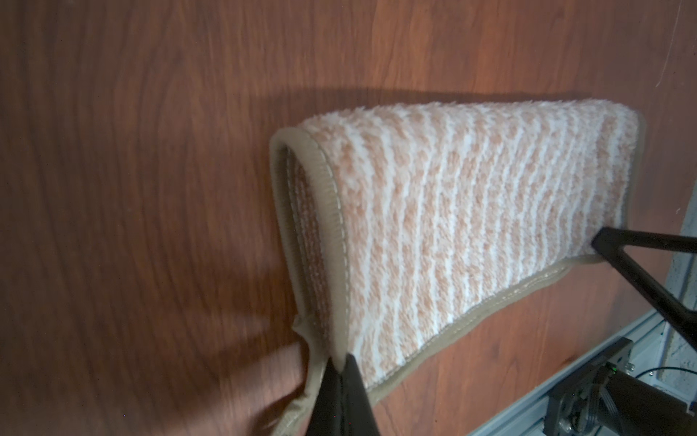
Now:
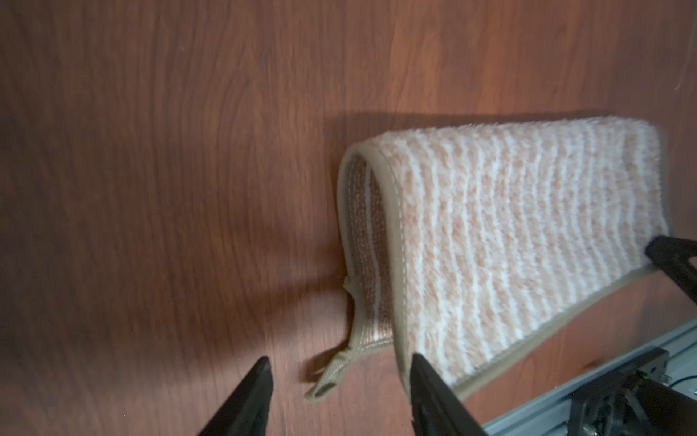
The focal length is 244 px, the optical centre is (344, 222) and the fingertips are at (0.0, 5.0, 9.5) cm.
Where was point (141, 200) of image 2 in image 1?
[19, 224]
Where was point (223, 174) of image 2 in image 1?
[150, 184]
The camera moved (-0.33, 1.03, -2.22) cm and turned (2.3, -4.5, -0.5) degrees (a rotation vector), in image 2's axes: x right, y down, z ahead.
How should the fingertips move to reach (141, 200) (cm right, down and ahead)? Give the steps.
In image 1: (19, 224)
Lens distortion: small
With the camera's turn undone = (19, 224) rotated by (-2.3, 4.5, 0.5) degrees = (67, 231)
Disparity in x = 67 - 141 = -74 px
Pixels from centre = 67 - 344 = -277 px
Depth = (focal length * move right - pixels from centre * move ahead) / disparity = (244 * (-0.33) - (-277) * (-2.22)) / (-74) = (-80.52 - 614.94) / (-74) = -695.46 / (-74) = 9.4 cm
Right of the camera = (x - centre x) * depth / focal length = (141 - 344) * 9.4 / 244 = -7.8 cm
Down from the camera = (y - centre y) * depth / focal length = (200 - 222) * 9.4 / 244 = -0.8 cm
From the fingertips = (right, down, depth) - fingertips = (-7.8, -0.8, 9.4) - (0.0, 5.0, 9.5) = (-7.8, -5.8, -0.1) cm
Would the fingertips close on that exact spot? no
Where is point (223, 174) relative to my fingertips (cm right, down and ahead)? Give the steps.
In image 1: (150, 184)
Lens distortion: small
With the camera's turn undone = (150, 184) rotated by (-2.3, 4.5, 0.5) degrees = (181, 194)
Disparity in x = 181 - 223 = -42 px
Pixels from centre = 181 - 344 = -163 px
Depth = (focal length * move right - pixels from centre * move ahead) / disparity = (244 * (-0.33) - (-163) * (-2.22)) / (-42) = (-80.52 - 361.86) / (-42) = -442.38 / (-42) = 10.5 cm
Right of the camera ~ -5.2 cm
Down from the camera ~ -1.9 cm
From the fingertips = (right, down, depth) - fingertips = (-5.2, -1.9, 10.5) - (0.0, 5.0, 9.5) = (-5.2, -6.9, 1.0) cm
Would the fingertips close on that exact spot? no
